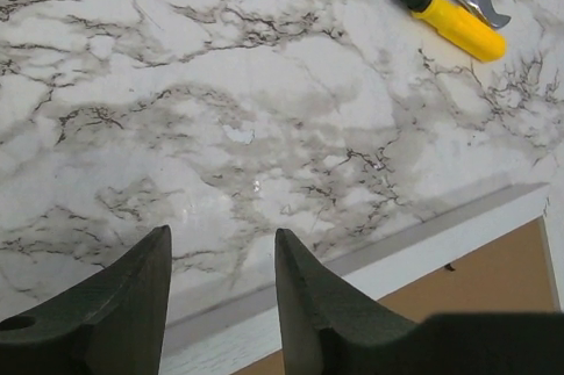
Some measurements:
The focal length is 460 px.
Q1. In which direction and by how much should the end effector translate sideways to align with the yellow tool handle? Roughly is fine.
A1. right 14 cm

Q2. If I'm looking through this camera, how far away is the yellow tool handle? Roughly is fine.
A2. 28 cm

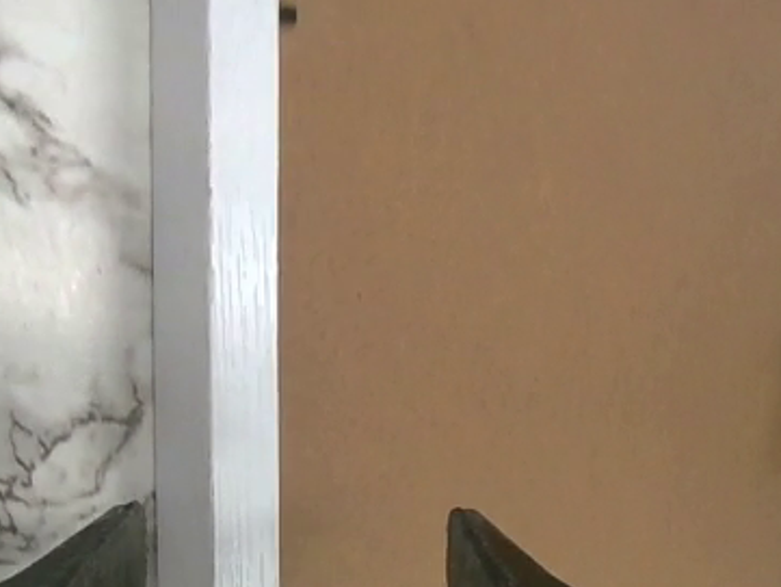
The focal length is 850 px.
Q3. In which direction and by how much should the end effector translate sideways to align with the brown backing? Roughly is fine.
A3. right 8 cm

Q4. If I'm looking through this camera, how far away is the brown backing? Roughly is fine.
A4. 26 cm

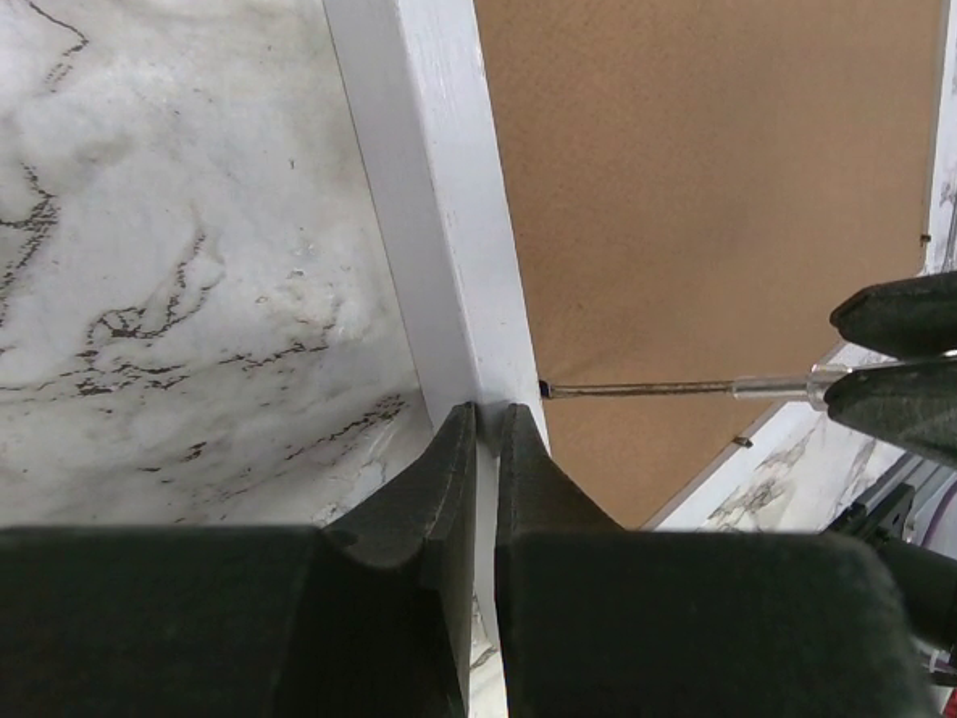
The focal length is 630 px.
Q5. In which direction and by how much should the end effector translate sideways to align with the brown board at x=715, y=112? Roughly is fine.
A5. right 7 cm

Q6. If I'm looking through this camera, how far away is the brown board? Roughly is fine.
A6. 20 cm

